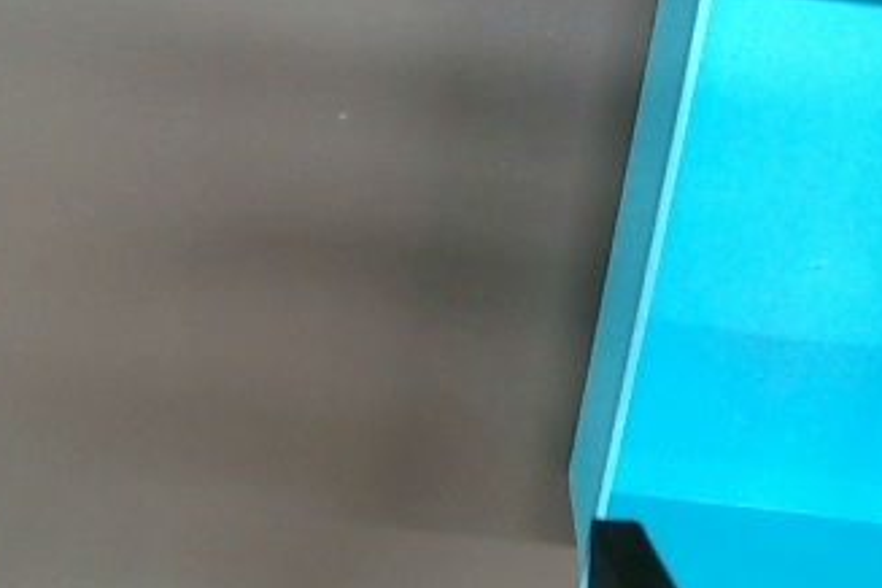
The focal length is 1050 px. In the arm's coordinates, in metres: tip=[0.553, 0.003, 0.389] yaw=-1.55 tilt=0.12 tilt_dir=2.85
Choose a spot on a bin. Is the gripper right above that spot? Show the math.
Bin: pixel (637, 298)
Going straight down, the gripper lands at: (360, 107)
Error right in the image ≈ 0.128 m
Error up in the image ≈ -0.072 m
Image right, in the arm's axes = (cos(yaw), sin(yaw)) = (cos(-1.55), sin(-1.55)) = (0.021, -1.000)
Image up, in the arm's axes = (-sin(yaw), cos(yaw)) = (1.000, 0.021)
Move = error right × image right + error up × image up = 0.128 × (0.021, -1.000) + (-0.072) × (1.000, 0.021) = (-0.069, -0.130) m
Target = tip + move = (0.553, 0.003) + (-0.069, -0.130) = (0.484, -0.127) m
Distance to move = √((-0.069)² + (-0.130)²) = 0.147 m
Lined up (within 0.02 m)? 0.147 ≥ 0.02, so no
